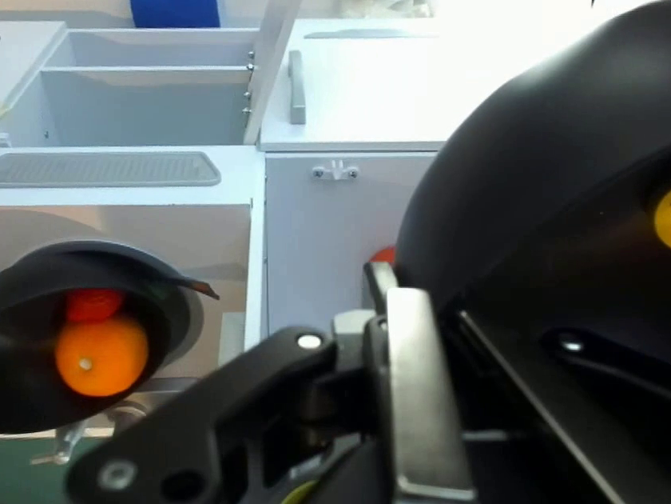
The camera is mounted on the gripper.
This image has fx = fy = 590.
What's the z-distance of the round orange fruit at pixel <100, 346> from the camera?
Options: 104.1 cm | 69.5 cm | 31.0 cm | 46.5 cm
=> 46.5 cm
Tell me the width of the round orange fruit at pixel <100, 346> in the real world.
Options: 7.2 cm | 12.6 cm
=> 7.2 cm
